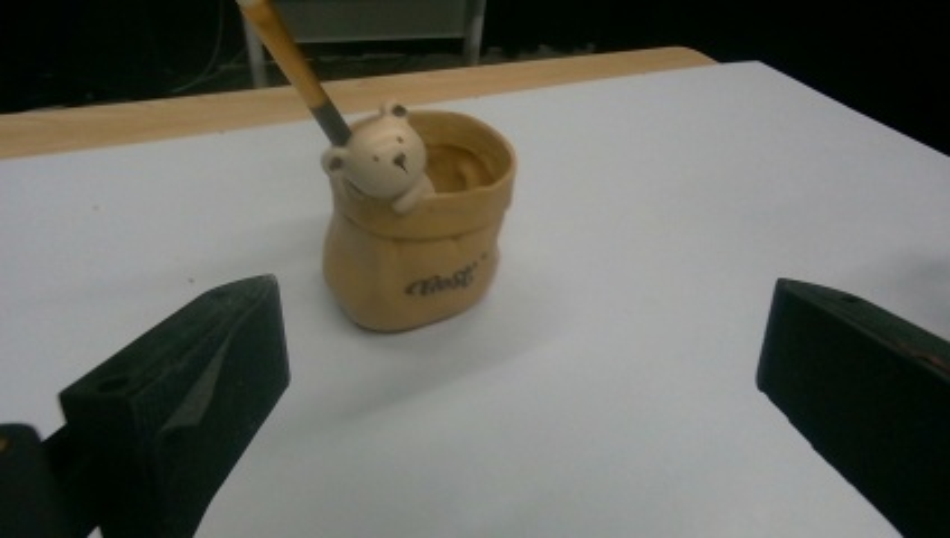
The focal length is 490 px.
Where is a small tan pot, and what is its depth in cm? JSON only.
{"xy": [411, 263], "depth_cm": 19.7}
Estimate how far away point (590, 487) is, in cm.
19.0
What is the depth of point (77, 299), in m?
0.218
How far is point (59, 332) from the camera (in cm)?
20.4
